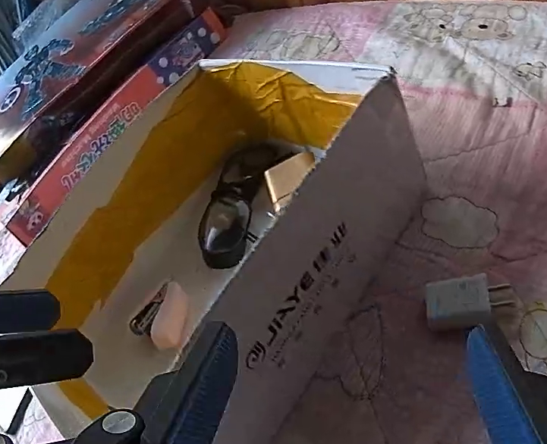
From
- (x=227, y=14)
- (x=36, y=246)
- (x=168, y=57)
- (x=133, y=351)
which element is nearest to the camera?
(x=36, y=246)

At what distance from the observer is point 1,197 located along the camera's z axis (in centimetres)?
62.6

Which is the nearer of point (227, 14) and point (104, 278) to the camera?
point (104, 278)

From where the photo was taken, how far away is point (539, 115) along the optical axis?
0.36 meters

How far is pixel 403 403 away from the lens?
27.0cm

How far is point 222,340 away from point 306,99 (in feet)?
0.98

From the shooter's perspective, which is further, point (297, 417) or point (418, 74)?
point (418, 74)

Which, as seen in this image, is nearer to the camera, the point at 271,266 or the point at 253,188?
the point at 271,266

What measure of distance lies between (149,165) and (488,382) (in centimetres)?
39.0

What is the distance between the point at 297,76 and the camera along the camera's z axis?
1.195ft

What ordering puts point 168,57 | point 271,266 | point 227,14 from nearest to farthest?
point 271,266
point 168,57
point 227,14

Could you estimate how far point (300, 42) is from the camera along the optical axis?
2.058 ft

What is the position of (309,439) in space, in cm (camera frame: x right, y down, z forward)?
(2.0, 14.3, 28.3)

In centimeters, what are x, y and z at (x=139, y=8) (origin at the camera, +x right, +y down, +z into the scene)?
(-23.8, -35.3, 70.9)

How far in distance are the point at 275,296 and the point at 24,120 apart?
0.61 metres

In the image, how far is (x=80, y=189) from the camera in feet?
1.27

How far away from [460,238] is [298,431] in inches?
7.18

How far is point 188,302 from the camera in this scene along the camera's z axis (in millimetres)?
405

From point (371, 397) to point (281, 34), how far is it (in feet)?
1.84

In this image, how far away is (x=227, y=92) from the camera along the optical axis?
44.5 cm

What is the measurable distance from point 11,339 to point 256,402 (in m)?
0.17

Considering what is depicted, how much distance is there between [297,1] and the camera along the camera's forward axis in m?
0.73

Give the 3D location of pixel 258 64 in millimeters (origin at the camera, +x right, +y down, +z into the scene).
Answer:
(-15, -133, 380)
